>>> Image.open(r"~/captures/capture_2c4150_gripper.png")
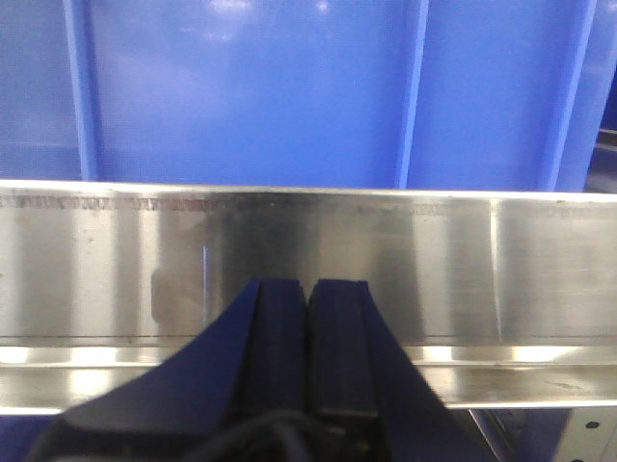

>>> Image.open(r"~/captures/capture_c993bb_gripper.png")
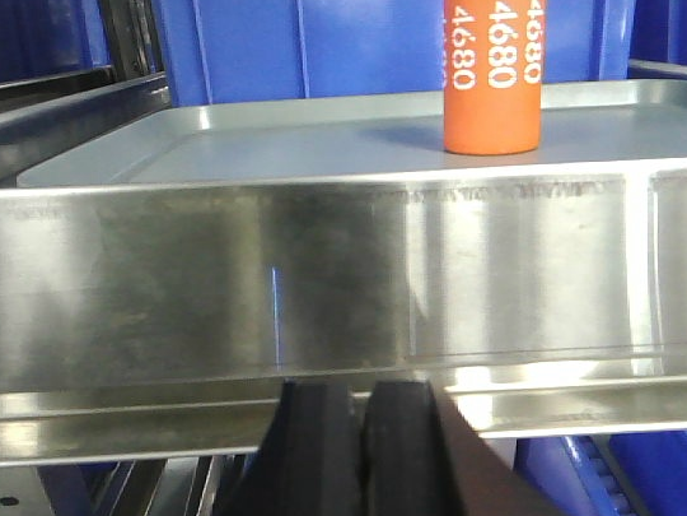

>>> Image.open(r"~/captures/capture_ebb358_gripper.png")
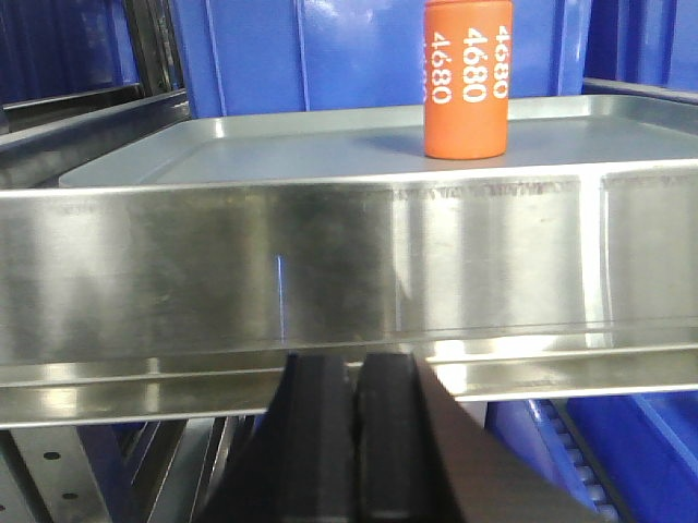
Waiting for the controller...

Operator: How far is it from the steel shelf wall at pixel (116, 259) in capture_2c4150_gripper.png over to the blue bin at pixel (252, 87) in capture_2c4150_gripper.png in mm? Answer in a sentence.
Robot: Measured in 3D, the distance from the steel shelf wall at pixel (116, 259) in capture_2c4150_gripper.png to the blue bin at pixel (252, 87) in capture_2c4150_gripper.png is 89 mm.
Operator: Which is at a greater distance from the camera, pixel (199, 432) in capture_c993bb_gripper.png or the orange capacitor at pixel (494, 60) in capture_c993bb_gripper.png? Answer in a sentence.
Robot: Measured from the camera, the farther of pixel (199, 432) in capture_c993bb_gripper.png and the orange capacitor at pixel (494, 60) in capture_c993bb_gripper.png is the orange capacitor at pixel (494, 60) in capture_c993bb_gripper.png.
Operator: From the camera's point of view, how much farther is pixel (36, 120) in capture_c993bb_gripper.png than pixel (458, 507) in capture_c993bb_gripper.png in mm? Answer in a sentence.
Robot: With pixel (458, 507) in capture_c993bb_gripper.png set to zero depth, pixel (36, 120) in capture_c993bb_gripper.png sits at 293 mm.
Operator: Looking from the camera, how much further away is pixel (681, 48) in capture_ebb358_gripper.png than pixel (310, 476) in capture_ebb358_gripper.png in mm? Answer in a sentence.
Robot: The depth offset of pixel (681, 48) in capture_ebb358_gripper.png relative to pixel (310, 476) in capture_ebb358_gripper.png is 466 mm.
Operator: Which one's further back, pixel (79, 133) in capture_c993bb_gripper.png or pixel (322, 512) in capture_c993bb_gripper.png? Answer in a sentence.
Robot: Given pixel (79, 133) in capture_c993bb_gripper.png and pixel (322, 512) in capture_c993bb_gripper.png, the farther one from the lens is pixel (79, 133) in capture_c993bb_gripper.png.
